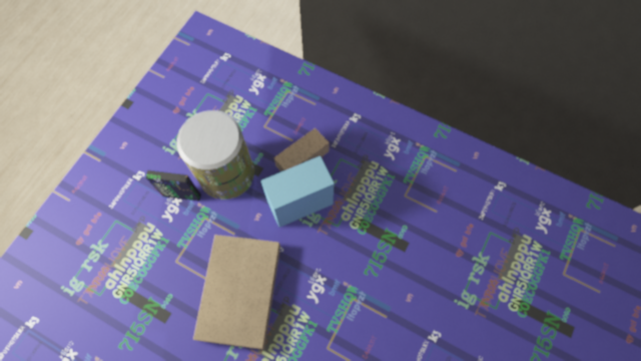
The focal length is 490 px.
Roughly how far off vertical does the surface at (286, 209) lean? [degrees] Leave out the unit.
1
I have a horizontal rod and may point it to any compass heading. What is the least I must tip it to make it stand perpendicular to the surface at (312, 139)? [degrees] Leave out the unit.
90
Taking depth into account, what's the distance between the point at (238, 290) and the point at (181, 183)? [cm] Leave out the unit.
14.3
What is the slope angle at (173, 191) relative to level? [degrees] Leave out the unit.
90
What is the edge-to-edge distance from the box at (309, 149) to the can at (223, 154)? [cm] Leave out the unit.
2.9
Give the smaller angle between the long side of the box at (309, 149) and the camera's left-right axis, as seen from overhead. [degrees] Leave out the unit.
39
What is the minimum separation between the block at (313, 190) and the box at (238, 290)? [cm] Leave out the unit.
2.4
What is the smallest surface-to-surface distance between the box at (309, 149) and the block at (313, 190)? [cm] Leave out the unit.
1.4
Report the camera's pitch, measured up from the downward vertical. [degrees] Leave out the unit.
21
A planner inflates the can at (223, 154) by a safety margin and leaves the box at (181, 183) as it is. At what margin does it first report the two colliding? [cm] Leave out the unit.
0.5
